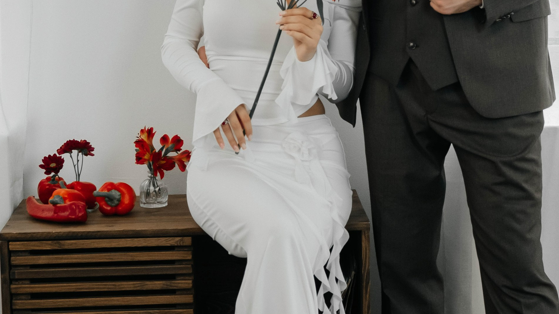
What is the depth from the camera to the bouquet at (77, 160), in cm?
365.0
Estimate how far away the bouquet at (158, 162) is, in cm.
363.7
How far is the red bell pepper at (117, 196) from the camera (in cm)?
355.4
